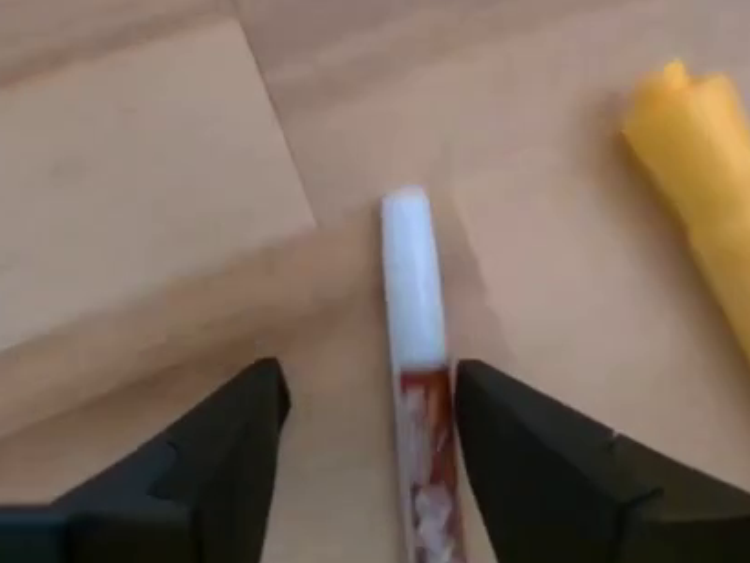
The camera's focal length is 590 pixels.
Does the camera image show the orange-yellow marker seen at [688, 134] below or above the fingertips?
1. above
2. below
1
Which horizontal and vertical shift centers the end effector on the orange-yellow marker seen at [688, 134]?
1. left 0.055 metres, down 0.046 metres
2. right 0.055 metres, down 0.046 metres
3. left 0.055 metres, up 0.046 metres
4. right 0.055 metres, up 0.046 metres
4
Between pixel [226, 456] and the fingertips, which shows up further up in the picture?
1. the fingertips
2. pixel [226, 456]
1
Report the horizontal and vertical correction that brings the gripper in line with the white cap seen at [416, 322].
Right 0.006 metres, up 0.017 metres.
